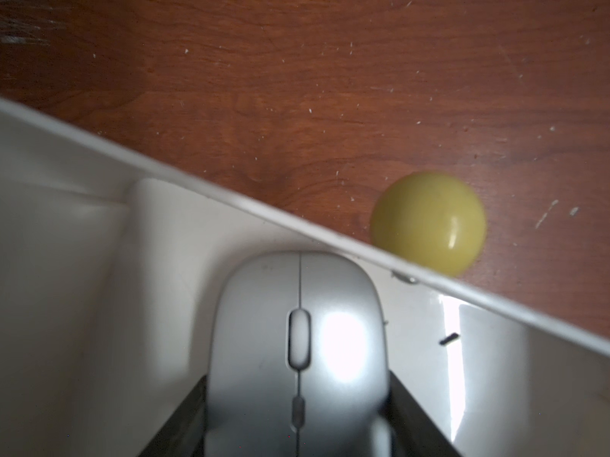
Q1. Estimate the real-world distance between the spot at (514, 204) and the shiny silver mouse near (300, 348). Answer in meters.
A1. 0.151 meters

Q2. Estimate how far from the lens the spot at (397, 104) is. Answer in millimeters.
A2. 150 millimeters

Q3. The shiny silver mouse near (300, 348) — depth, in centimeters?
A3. 7.7 centimeters

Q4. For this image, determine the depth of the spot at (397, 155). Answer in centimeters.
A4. 15.3 centimeters

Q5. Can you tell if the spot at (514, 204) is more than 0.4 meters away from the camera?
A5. Nope

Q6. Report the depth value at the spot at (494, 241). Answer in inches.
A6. 6.1 inches

